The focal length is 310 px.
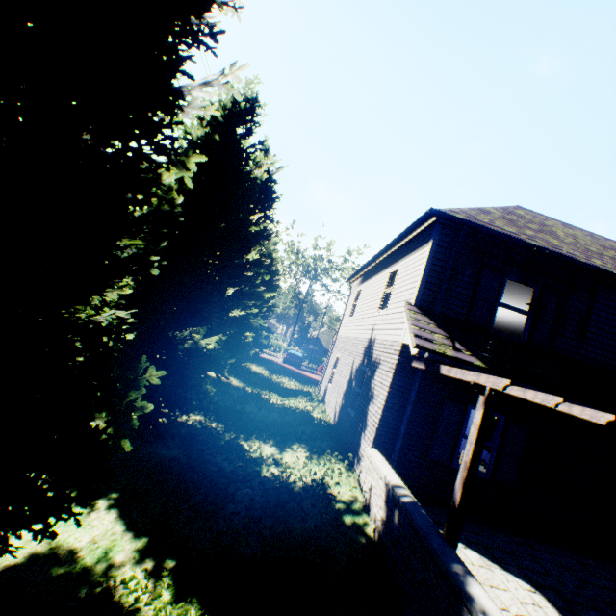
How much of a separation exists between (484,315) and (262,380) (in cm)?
1284

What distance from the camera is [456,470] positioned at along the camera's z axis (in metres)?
7.61

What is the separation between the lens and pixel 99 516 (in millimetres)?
5336

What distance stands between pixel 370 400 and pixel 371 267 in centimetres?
690

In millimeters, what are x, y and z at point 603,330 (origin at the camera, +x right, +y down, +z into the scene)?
(7830, 598, 8148)

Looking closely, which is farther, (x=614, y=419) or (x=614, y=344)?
(x=614, y=344)

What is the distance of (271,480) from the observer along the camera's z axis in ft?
23.6

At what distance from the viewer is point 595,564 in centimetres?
714

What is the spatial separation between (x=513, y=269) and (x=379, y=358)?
424 cm

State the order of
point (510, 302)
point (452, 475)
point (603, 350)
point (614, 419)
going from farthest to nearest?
point (510, 302) → point (603, 350) → point (452, 475) → point (614, 419)

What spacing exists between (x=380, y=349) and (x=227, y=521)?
18.8ft

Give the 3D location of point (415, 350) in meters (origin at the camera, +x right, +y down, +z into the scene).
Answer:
(2.22, 0.89, 6.37)

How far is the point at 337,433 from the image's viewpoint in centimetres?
1079

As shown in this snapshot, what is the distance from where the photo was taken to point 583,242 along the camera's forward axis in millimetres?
10914

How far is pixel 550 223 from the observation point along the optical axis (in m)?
12.2

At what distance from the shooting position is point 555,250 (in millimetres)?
8062

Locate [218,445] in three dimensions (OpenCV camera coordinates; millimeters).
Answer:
(-2484, 3827, 8594)

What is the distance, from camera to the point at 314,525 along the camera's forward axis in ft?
19.5

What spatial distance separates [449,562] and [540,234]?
9.48 metres

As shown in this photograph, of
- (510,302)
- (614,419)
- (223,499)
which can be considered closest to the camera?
(614,419)

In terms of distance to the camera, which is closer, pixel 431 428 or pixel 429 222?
pixel 431 428

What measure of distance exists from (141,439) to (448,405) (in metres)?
7.66

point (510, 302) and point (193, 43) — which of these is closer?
point (193, 43)
